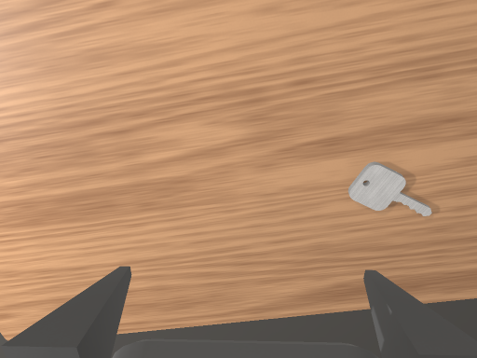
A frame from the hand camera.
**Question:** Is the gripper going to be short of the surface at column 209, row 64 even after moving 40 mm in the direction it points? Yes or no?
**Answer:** Yes.

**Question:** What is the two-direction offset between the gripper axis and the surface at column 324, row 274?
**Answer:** Right 55 mm; down 89 mm.

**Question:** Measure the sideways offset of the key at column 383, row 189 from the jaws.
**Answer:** Right 82 mm.

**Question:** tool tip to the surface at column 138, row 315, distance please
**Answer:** About 186 mm.

